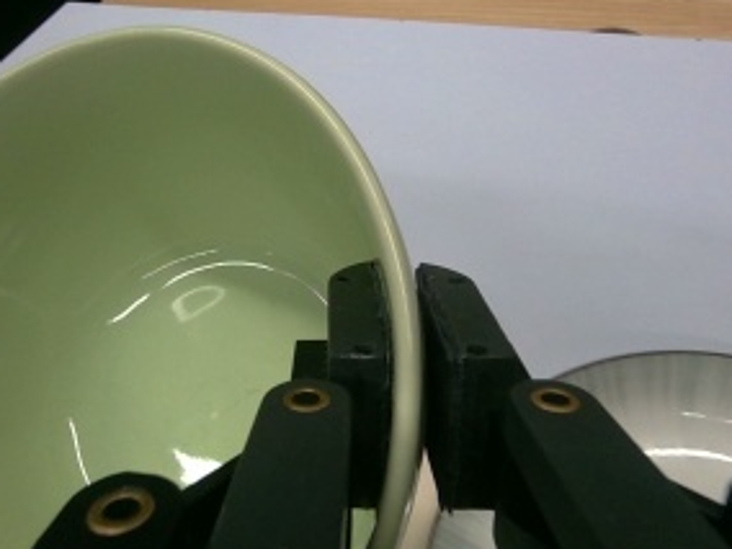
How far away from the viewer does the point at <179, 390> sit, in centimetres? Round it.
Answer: Approximately 13 centimetres.
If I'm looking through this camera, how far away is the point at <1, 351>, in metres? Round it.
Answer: Depth: 0.12 metres.
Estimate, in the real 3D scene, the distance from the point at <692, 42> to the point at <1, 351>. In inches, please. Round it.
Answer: 15 inches
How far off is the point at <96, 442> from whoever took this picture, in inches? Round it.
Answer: Maybe 5 inches.
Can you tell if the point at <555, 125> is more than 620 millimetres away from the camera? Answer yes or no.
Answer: no
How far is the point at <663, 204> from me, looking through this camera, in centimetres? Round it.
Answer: Close to 28 centimetres.
